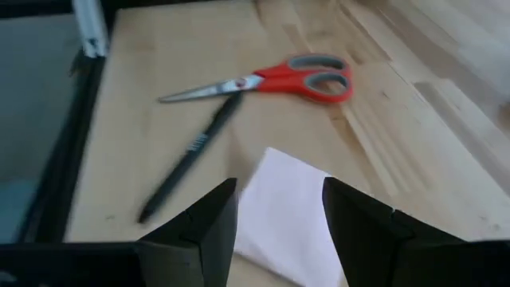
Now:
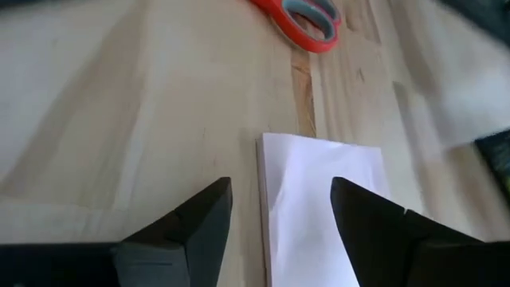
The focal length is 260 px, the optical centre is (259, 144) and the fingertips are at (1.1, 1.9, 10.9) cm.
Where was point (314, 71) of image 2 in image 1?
[347, 113]
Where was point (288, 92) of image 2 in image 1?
[336, 137]
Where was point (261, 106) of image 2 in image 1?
[324, 156]
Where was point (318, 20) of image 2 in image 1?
[333, 78]
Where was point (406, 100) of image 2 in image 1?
[432, 92]
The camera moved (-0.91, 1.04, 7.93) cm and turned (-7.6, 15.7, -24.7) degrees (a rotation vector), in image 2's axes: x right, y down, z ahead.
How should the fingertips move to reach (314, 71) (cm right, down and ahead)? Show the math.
In image 1: (347, 113)
Lens distortion: small
Without the rotation = (347, 113) rotated by (7.6, -15.7, 24.7) degrees = (287, 105)
Parallax in y = 105 - 71 = 34 px
Pixels from centre = 105 - 144 = -39 px
Depth = (focal length * move down - pixels from centre * move ahead) / parallax = (260 * 1.04 - (-39) * 7.93) / 34 = (270.4 - (-309.27)) / 34 = 579.67 / 34 = 17.0 cm
Right of the camera = (x - centre x) * depth / focal length = (314 - 259) * 17.0 / 260 = 3.6 cm
Down from the camera = (y - centre y) * depth / focal length = (71 - 144) * 17.0 / 260 = -4.8 cm
From the fingertips = (right, down, depth) - fingertips = (3.6, -4.8, 17.0) - (1.1, 1.9, 10.9) = (2.5, -6.7, 6.1) cm
Would closing now pinch that exact spot? no
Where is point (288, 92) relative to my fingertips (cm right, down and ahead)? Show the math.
In image 1: (336, 137)
Lens distortion: small
Without the rotation = (336, 137) rotated by (7.6, -15.7, 24.7) degrees = (268, 121)
Parallax in y = 121 - 92 = 29 px
Pixels from centre = 121 - 144 = -23 px
Depth = (focal length * move down - pixels from centre * move ahead) / parallax = (260 * 1.04 - (-23) * 7.93) / 29 = (270.4 - (-182.39)) / 29 = 452.79 / 29 = 15.6 cm
Right of the camera = (x - centre x) * depth / focal length = (288 - 259) * 15.6 / 260 = 1.7 cm
Down from the camera = (y - centre y) * depth / focal length = (92 - 144) * 15.6 / 260 = -3.1 cm
From the fingertips = (right, down, depth) - fingertips = (1.7, -3.1, 15.6) - (1.1, 1.9, 10.9) = (0.6, -5.0, 4.7) cm
Would closing now pinch that exact spot? no
